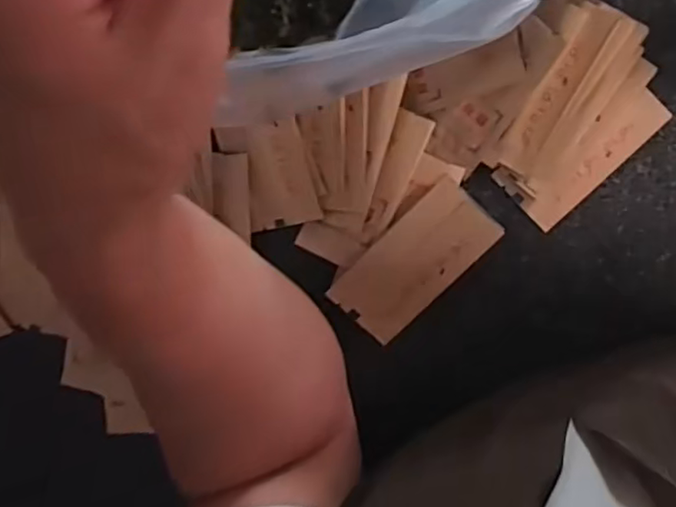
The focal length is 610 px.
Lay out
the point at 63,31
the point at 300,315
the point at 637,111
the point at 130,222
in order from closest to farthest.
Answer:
1. the point at 63,31
2. the point at 130,222
3. the point at 300,315
4. the point at 637,111

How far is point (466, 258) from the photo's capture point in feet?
1.238

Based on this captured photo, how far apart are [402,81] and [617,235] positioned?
0.556 ft

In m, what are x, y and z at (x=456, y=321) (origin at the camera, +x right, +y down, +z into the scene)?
(0.081, 0.045, 0.408)

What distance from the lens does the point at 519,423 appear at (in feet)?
0.949

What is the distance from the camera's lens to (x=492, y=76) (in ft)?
1.113

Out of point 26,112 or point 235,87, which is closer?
point 26,112

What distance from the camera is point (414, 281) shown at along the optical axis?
392 millimetres

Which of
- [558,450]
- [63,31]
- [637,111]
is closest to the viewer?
[63,31]

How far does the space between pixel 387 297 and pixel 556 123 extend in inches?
6.07

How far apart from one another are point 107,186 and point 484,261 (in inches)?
10.74

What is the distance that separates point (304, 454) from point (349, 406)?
0.043 metres

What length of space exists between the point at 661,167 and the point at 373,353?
224 mm

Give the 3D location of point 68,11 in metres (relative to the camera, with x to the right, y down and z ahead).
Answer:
(-0.058, -0.055, 0.146)

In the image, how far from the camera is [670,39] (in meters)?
0.346

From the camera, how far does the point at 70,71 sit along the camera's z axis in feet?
0.507

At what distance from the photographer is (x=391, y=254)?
392 millimetres

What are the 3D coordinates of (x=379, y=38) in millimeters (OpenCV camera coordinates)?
(17, -84, 234)

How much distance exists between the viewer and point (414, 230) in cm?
38.4

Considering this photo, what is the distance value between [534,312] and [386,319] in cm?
9.8

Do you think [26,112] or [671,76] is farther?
[671,76]

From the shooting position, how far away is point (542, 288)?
0.393 m

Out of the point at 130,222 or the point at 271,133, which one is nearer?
the point at 130,222
